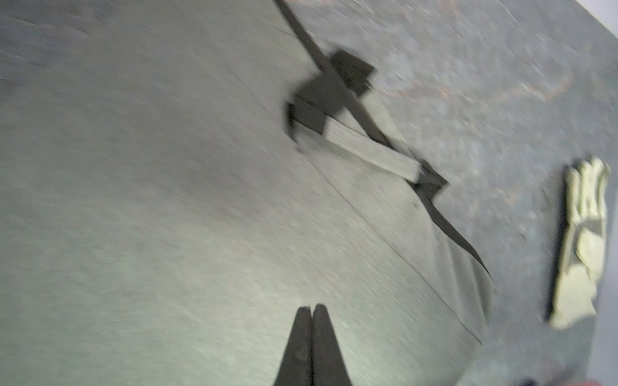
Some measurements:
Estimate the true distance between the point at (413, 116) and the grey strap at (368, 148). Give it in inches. 3.3
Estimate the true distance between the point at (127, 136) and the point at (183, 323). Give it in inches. 4.8
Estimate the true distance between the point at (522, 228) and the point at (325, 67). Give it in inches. 14.3
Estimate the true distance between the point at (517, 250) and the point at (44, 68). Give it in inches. 20.9
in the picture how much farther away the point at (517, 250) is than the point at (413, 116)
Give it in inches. 3.3
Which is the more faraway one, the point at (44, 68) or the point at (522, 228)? point at (522, 228)
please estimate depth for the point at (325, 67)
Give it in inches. 8.2
